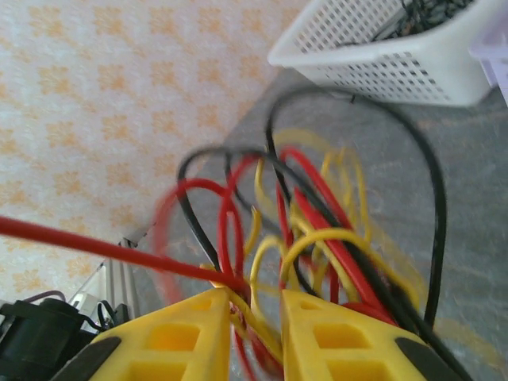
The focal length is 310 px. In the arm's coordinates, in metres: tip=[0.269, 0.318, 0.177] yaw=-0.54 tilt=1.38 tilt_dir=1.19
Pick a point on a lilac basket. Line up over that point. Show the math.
Lilac basket: at (489, 48)
Going straight down, the gripper lands at: (260, 305)
Error right in the picture: about 0.129 m
Error up in the picture: about 0.154 m
Picture right, in the arm's axes = (cos(yaw), sin(yaw)) = (cos(-0.54), sin(-0.54)) = (0.858, -0.514)
Picture up, in the arm's axes = (-sin(yaw), cos(yaw)) = (0.514, 0.858)
Move = error right * picture right + error up * picture up = 0.129 * (0.858, -0.514) + 0.154 * (0.514, 0.858) = (0.190, 0.066) m
Target = tip + move = (0.269, 0.318) + (0.190, 0.066) = (0.459, 0.384) m
Distance to move = sqrt(0.190^2 + 0.066^2) = 0.201 m
Lined up already (within 0.02 m)? 0.201 >= 0.02, so no
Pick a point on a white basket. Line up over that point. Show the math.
White basket: at (427, 67)
Going straight down, the gripper lands at: (260, 305)
Error right in the picture: about 0.103 m
Error up in the picture: about 0.195 m
Picture right, in the arm's axes = (cos(yaw), sin(yaw)) = (cos(-0.54), sin(-0.54)) = (0.858, -0.514)
Picture up, in the arm's axes = (-sin(yaw), cos(yaw)) = (0.514, 0.858)
Move = error right * picture right + error up * picture up = 0.103 * (0.858, -0.514) + 0.195 * (0.514, 0.858) = (0.189, 0.114) m
Target = tip + move = (0.269, 0.318) + (0.189, 0.114) = (0.458, 0.432) m
Distance to move = sqrt(0.189^2 + 0.114^2) = 0.221 m
Lined up already (within 0.02 m)? 0.221 >= 0.02, so no
